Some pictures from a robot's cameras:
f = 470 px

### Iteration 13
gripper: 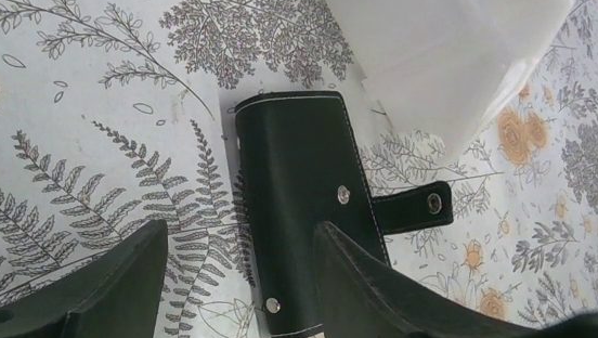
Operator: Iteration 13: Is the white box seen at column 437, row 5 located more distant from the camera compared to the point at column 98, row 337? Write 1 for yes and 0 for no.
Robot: 1

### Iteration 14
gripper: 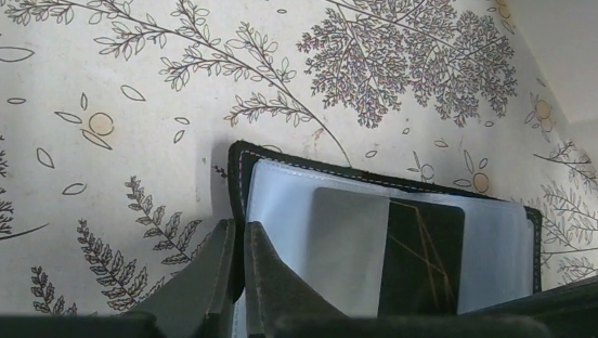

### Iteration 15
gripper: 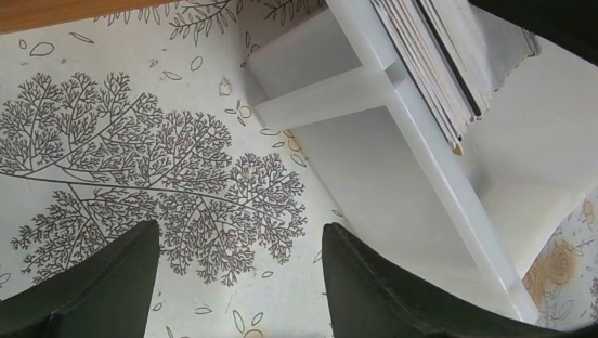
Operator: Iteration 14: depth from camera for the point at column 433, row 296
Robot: The camera is 18.5 centimeters from the point at column 433, row 296.
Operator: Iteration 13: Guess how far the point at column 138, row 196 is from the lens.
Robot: I'd say 18.0 centimeters.
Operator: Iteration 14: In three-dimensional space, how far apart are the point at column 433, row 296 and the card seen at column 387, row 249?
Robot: It comes to 2.8 centimeters.
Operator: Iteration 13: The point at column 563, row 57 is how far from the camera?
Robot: It's roughly 47.8 centimeters from the lens.
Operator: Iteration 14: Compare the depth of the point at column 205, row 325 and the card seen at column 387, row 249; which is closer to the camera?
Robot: The point at column 205, row 325 sits closer.
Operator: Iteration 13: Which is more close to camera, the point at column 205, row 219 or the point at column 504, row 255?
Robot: It looks like the point at column 205, row 219 is nearer.
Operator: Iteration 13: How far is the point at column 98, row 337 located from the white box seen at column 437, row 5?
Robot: About 21.0 centimeters, straight-line.
